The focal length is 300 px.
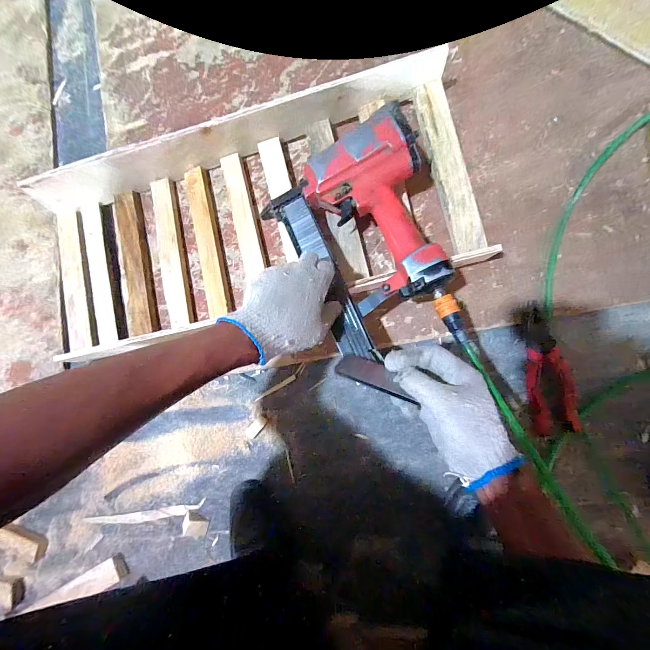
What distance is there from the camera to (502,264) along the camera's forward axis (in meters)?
0.45

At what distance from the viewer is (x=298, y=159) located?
52.0 centimetres

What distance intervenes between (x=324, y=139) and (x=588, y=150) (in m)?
0.40

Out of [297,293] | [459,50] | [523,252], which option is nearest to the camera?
[297,293]

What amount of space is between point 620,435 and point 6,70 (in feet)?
4.28

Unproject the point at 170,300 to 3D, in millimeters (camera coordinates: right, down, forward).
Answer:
(-264, -43, 508)

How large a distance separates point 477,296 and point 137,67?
768 millimetres

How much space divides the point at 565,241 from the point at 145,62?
823 millimetres

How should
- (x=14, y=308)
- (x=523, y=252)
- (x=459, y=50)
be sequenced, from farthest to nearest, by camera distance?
1. (x=14, y=308)
2. (x=459, y=50)
3. (x=523, y=252)

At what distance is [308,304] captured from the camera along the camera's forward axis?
327mm

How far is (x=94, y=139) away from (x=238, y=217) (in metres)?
0.40

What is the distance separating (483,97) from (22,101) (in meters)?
0.89

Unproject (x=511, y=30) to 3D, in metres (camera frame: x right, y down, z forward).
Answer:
(0.307, -0.486, 0.490)

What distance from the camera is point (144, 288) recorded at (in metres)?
0.52

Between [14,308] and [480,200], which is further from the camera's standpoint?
[14,308]

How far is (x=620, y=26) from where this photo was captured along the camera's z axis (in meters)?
0.46

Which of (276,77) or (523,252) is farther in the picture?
(276,77)

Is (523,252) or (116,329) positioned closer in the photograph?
(523,252)

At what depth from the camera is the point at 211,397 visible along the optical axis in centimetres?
52.2

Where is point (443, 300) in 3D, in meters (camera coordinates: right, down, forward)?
(0.142, -0.029, 0.358)

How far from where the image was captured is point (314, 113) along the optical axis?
0.47 m

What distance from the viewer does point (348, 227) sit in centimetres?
46.9

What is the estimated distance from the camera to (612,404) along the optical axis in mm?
436
